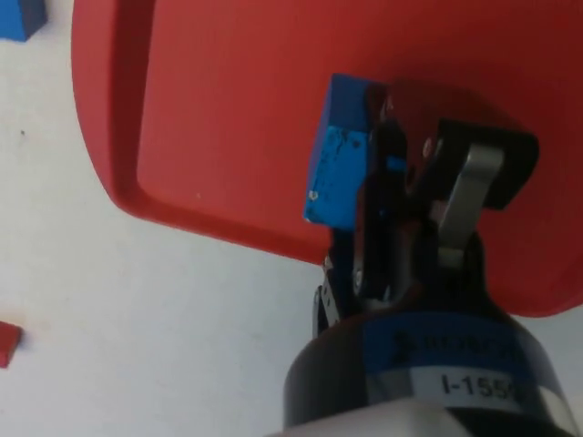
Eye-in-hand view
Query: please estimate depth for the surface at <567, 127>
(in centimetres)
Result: 34.5
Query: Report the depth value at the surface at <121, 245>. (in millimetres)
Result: 443
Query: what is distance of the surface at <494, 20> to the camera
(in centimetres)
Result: 30.6
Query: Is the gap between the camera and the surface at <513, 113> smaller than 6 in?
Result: no
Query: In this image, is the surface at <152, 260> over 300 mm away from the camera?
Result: yes
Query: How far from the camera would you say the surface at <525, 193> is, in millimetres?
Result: 380
